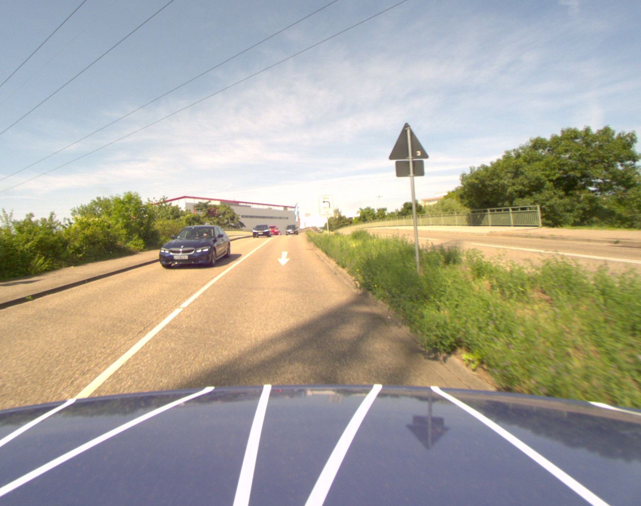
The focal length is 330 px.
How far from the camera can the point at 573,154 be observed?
846 inches

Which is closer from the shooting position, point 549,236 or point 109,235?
point 109,235

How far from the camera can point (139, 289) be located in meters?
7.58

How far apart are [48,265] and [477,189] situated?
24866 millimetres

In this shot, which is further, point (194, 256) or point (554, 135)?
point (554, 135)

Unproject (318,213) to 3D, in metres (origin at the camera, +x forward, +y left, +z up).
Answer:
(21.04, 0.38, 2.54)

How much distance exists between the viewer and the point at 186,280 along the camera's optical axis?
8.96m

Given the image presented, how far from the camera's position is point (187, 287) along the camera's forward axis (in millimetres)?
8002

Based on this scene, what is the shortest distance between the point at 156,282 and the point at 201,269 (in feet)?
8.40

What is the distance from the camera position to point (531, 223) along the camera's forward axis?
903 inches

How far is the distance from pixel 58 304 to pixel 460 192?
89.4 ft

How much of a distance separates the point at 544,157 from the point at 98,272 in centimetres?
2620

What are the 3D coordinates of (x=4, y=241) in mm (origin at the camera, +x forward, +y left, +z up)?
(8631, 9811, 311)

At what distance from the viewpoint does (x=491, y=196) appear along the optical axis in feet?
79.5

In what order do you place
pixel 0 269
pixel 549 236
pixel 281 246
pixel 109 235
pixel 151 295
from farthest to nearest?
1. pixel 281 246
2. pixel 549 236
3. pixel 109 235
4. pixel 0 269
5. pixel 151 295

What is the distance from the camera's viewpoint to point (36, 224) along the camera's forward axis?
10442mm

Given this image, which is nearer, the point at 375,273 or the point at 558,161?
the point at 375,273

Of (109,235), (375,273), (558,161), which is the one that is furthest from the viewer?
(558,161)

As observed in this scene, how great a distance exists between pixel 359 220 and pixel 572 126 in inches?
2214

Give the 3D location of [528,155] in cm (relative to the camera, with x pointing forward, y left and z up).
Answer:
(2287, -1288, 635)

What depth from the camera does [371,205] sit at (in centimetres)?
7972

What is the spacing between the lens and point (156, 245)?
61.7 feet

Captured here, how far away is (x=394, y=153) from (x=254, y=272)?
5.73 meters
